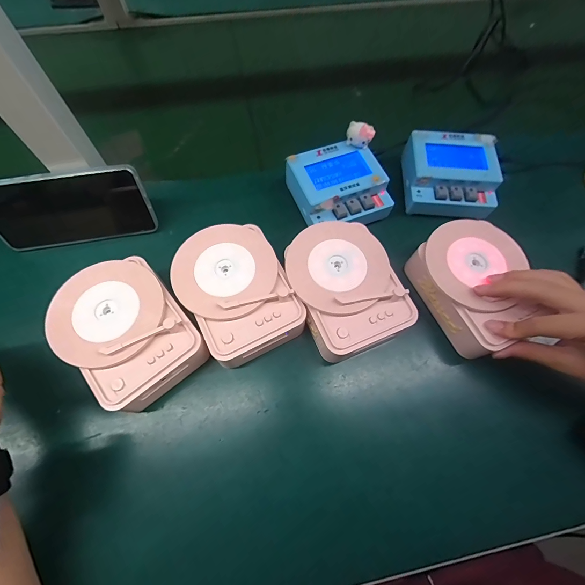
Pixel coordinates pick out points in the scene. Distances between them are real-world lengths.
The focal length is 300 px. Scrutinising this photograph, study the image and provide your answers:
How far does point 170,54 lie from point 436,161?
578 millimetres

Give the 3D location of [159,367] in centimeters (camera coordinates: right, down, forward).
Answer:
(-11.7, 6.6, 26.6)

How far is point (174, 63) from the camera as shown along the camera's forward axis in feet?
2.02

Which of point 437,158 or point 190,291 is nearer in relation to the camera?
point 190,291

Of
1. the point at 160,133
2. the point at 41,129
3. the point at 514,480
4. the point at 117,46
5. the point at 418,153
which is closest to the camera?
the point at 41,129

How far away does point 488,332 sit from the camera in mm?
282

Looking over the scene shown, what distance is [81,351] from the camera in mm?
260

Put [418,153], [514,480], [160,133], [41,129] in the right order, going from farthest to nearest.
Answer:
[160,133], [418,153], [514,480], [41,129]

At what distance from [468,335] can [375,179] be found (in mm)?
194

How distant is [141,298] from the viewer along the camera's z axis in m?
0.28

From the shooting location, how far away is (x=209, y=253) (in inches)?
11.84

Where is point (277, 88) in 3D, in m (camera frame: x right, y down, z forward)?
(-0.025, -0.339, 0.502)

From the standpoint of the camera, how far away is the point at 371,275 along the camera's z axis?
30.0cm

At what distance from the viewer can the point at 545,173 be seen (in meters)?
0.42

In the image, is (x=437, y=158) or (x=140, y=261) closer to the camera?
(x=140, y=261)

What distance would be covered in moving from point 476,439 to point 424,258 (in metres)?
0.20

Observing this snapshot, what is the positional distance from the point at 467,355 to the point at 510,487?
13.7cm

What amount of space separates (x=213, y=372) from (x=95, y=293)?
133mm

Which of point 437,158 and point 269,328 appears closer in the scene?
point 269,328

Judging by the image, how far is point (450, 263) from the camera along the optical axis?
303 millimetres

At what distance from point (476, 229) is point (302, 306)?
204 millimetres

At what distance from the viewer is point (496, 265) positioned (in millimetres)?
304

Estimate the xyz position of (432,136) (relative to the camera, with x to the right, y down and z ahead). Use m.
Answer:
(0.175, -0.195, 0.376)
